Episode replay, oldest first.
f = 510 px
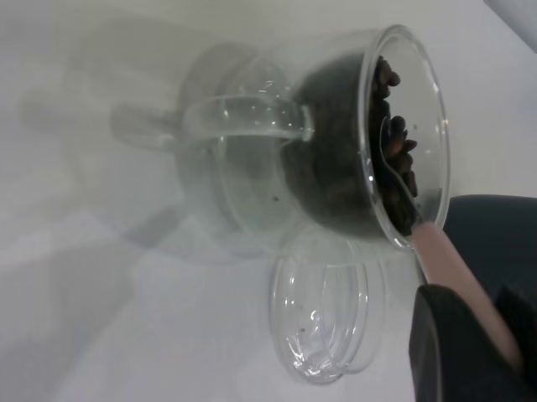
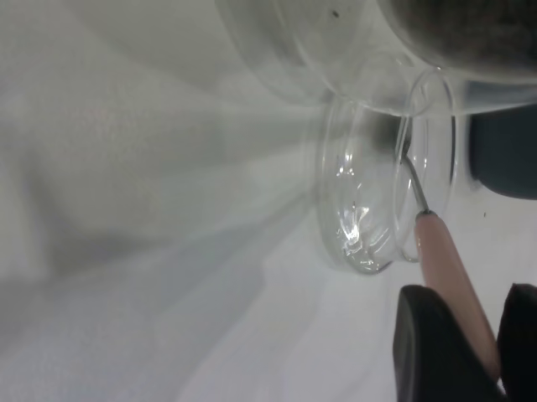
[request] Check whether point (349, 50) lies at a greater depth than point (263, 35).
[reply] yes
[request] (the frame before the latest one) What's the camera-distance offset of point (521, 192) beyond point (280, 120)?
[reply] 513 mm
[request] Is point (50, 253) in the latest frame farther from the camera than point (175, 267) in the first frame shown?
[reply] no
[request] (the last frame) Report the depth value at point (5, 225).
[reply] 96 mm
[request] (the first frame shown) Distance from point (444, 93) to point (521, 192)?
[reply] 284 mm
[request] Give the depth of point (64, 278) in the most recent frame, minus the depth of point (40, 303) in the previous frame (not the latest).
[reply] -58 mm
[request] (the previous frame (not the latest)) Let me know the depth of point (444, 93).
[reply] 474 mm
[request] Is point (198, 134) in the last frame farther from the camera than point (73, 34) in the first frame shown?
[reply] no
